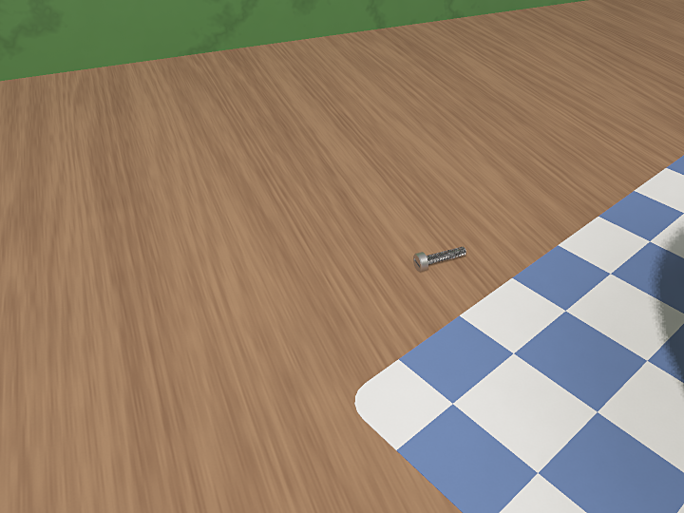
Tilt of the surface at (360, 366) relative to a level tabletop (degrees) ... 0 degrees
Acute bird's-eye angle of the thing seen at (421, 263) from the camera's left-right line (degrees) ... 21 degrees
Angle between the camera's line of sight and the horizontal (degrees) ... 40 degrees
